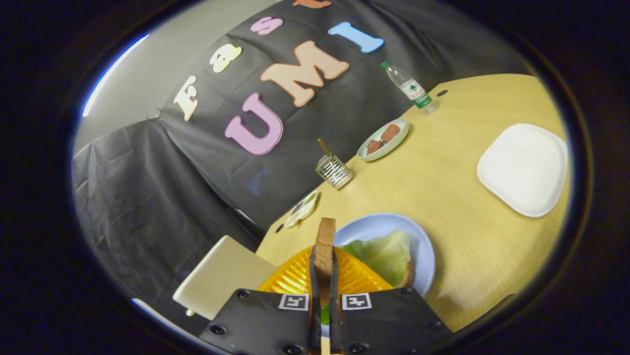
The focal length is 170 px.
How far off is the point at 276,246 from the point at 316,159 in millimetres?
523

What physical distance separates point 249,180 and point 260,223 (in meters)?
0.321

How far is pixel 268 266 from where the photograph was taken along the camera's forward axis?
0.288 m

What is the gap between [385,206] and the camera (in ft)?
0.913

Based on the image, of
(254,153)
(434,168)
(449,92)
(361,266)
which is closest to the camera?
(361,266)

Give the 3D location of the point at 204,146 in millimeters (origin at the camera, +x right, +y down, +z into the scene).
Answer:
(-722, -233, 920)

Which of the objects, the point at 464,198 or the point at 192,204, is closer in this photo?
the point at 464,198

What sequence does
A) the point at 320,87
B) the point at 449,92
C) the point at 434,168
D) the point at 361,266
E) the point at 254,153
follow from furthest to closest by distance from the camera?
the point at 254,153 → the point at 320,87 → the point at 449,92 → the point at 434,168 → the point at 361,266

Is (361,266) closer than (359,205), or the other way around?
(361,266)

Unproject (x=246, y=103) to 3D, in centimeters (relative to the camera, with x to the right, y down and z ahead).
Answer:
(-38.1, -46.3, 80.4)

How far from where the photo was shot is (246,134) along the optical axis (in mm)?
866

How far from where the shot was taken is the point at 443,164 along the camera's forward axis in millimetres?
235

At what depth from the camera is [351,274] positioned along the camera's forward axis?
0.304 ft

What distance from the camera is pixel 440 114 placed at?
1.207ft

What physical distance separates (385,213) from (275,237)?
53.4cm

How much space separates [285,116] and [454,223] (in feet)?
2.763

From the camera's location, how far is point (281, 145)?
2.821 feet

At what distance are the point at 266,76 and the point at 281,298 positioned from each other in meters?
0.987

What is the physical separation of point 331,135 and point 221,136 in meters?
0.647

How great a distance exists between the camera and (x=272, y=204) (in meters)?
0.975

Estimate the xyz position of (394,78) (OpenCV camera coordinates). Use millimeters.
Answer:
(233, -348, 393)

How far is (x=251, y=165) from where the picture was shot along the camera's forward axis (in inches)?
36.15
